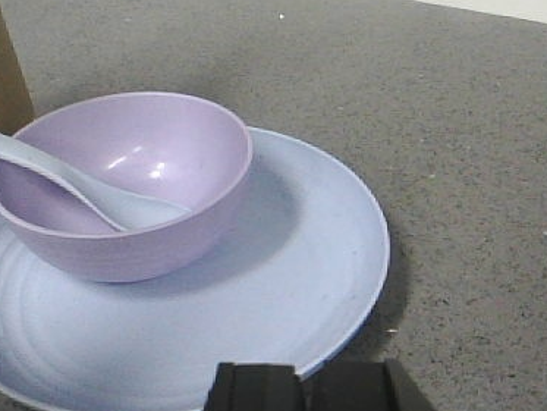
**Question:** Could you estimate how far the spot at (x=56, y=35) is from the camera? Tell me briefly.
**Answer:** 25.1 inches from the camera.

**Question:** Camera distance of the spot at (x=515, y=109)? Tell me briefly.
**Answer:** It's 20.5 inches away.

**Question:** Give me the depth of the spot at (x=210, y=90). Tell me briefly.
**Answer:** Depth: 21.9 inches.

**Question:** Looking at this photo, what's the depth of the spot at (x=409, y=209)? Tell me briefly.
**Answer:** It's roughly 17.0 inches from the lens.

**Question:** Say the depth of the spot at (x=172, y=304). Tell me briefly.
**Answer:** Somewhere near 14.4 inches.

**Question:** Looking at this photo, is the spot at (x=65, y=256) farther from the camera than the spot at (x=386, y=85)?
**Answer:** no

